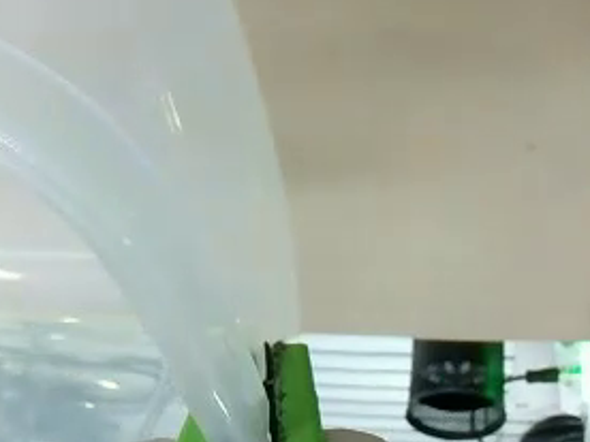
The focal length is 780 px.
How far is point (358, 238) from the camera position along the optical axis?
38.3 centimetres

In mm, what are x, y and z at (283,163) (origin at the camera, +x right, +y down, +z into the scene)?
(-5, -26, 353)

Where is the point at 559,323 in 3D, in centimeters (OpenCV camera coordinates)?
(14.6, 5.7, 41.1)

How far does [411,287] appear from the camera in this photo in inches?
15.92

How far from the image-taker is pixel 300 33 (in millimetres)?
302

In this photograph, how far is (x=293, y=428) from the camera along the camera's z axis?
0.420 feet

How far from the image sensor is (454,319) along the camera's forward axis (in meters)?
0.419

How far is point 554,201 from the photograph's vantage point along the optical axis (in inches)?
13.61

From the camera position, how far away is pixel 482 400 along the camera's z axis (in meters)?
0.620

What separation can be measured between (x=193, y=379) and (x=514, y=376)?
0.570 metres

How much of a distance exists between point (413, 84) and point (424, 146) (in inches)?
1.30

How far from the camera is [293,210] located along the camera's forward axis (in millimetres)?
373

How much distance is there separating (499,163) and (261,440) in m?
0.230

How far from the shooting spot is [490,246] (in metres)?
0.374

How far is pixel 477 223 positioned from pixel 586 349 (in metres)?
0.281

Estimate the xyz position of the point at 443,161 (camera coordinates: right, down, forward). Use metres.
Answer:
(0.066, -0.026, 0.339)

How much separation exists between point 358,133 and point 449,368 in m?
0.334
